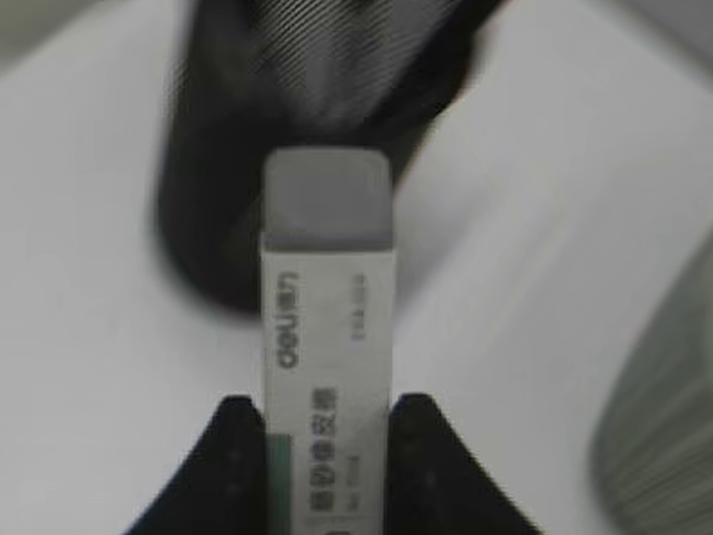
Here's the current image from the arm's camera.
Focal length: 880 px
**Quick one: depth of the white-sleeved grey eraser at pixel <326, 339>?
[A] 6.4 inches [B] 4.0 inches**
[B] 4.0 inches

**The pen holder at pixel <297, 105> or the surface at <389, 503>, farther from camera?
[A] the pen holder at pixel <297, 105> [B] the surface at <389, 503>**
[A] the pen holder at pixel <297, 105>

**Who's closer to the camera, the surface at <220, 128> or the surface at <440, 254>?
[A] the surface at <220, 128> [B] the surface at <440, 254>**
[A] the surface at <220, 128>

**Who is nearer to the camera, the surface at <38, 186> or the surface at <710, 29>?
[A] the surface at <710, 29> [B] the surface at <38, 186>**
[B] the surface at <38, 186>

